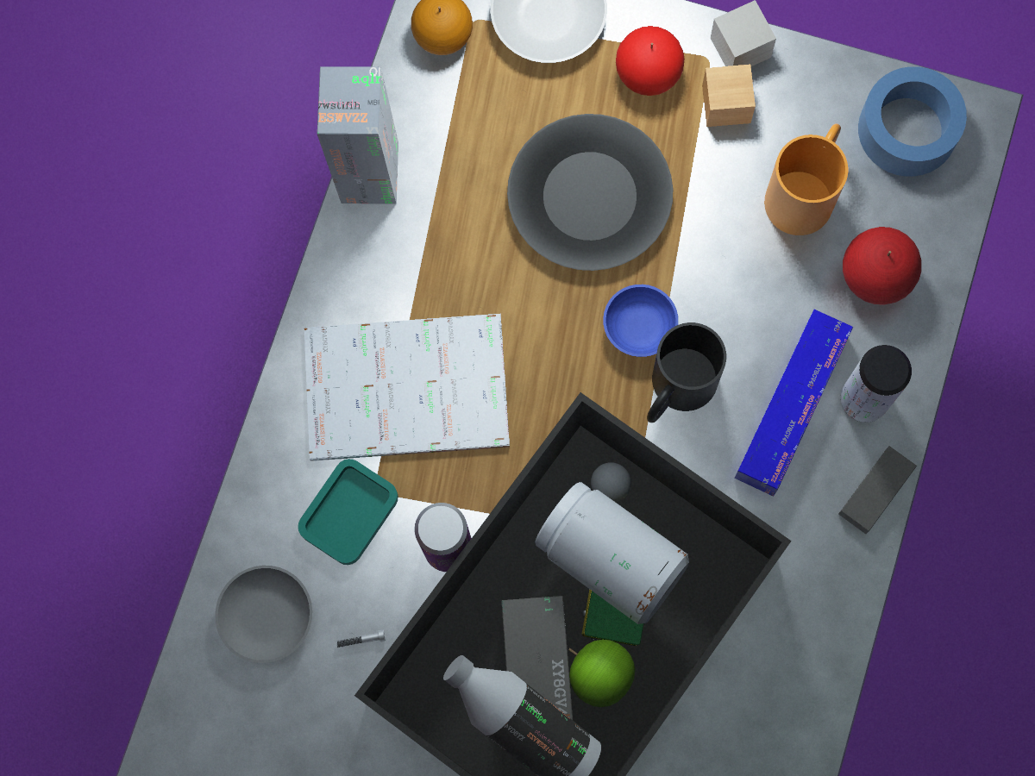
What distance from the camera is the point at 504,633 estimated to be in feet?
6.028

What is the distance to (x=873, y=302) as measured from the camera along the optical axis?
1.952 metres

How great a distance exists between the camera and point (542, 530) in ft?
5.966

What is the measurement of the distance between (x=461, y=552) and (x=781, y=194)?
0.510 m

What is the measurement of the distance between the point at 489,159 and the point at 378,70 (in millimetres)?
237

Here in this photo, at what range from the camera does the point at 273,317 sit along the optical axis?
2.718 meters

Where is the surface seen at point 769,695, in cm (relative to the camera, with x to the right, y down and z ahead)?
(26.4, 32.1, 189.3)

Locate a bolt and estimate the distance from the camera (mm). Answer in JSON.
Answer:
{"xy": [362, 639], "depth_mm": 1906}

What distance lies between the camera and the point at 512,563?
1.928m

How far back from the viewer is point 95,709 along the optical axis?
8.490 feet

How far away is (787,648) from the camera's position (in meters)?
1.904

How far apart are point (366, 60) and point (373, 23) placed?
0.207 ft

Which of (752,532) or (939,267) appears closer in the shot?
(752,532)

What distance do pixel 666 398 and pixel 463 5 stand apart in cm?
51.0

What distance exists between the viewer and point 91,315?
2.725 metres

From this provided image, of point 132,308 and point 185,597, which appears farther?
point 132,308

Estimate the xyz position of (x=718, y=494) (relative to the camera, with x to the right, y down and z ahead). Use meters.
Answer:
(0.203, 0.107, 1.823)

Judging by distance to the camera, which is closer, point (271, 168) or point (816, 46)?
point (816, 46)
